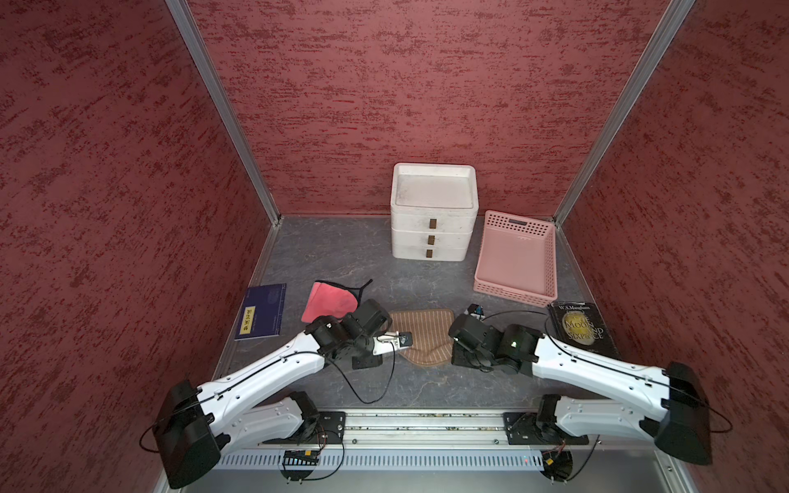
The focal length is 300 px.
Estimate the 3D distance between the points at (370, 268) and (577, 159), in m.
0.835
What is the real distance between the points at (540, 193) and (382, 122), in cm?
68.5
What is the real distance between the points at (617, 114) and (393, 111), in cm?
68.2
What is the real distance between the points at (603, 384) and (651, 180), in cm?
64.3
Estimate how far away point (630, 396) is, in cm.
44.0
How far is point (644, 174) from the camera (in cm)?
83.7
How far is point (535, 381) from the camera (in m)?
0.835
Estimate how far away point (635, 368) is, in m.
0.455
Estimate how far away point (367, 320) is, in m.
0.594
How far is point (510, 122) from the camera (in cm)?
94.6
